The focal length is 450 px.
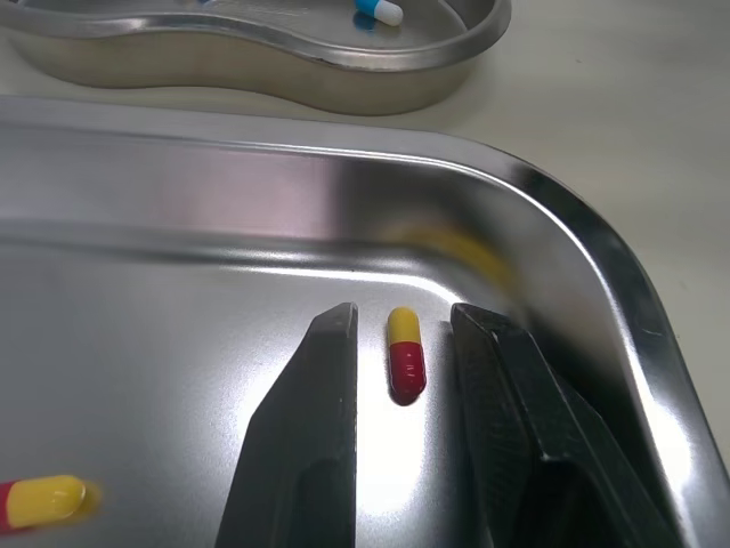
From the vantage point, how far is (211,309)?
0.343 ft

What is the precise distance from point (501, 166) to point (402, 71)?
0.160 ft

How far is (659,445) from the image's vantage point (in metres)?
0.072

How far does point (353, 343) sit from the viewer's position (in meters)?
0.083

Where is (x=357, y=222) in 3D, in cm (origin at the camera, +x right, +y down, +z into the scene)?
(-0.3, -1.3, 11.0)

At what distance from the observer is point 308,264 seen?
4.45 inches

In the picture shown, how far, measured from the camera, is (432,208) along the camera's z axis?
10.7 cm

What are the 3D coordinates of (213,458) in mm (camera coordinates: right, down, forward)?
(-31, 37, 89)

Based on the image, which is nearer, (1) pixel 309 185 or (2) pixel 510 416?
(2) pixel 510 416

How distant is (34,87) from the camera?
5.34 inches

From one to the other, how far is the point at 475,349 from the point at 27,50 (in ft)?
0.506

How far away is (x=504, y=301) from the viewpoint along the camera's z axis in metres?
0.108

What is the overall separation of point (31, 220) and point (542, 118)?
154 mm

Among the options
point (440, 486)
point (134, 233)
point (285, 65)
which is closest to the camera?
point (440, 486)

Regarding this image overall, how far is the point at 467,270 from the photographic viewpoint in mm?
113

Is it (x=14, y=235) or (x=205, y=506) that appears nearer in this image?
(x=205, y=506)

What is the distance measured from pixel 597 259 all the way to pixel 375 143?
0.053 metres

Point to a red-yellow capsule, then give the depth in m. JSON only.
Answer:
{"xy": [405, 355], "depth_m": 0.099}
